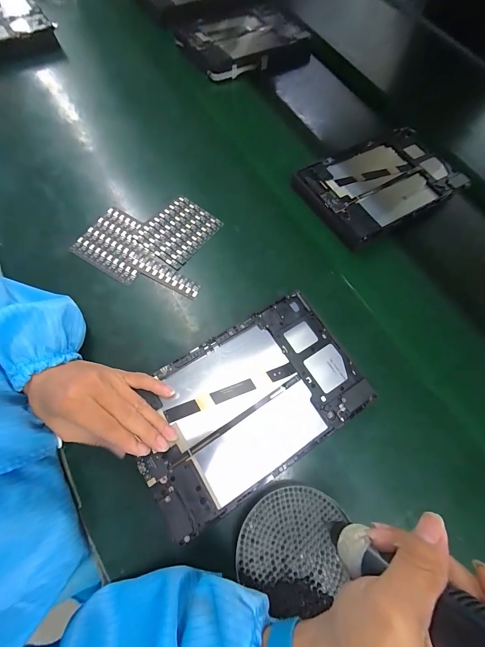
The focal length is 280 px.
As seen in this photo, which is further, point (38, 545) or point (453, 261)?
point (453, 261)

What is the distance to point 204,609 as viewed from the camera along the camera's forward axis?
199 millimetres

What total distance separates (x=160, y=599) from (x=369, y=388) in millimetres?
263

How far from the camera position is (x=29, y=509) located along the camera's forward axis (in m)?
0.200

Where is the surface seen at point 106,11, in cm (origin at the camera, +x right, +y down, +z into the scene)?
(-28.4, -65.1, 57.6)

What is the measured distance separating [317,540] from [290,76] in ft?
2.489

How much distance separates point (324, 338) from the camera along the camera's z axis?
1.034ft

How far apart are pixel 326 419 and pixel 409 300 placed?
0.235 m

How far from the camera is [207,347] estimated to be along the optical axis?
304 millimetres

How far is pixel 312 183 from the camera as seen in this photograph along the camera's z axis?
414 mm

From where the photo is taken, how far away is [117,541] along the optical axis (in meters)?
0.261

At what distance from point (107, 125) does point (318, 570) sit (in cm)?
111.3

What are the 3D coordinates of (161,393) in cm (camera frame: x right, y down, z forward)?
(-8.0, 6.9, 27.2)

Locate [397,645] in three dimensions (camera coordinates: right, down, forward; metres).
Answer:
(0.076, 0.157, 0.135)

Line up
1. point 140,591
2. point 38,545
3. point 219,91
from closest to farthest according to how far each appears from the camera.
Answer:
point 38,545
point 140,591
point 219,91

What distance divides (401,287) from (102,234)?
0.426 meters

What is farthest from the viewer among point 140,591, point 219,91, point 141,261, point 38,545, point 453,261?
point 219,91

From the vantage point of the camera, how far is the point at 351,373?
0.997 feet

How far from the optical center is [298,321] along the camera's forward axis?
32.1 cm

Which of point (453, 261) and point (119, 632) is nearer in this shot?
point (119, 632)

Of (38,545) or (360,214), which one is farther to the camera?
(360,214)

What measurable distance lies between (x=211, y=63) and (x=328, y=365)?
587 millimetres

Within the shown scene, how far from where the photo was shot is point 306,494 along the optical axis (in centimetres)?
27.4
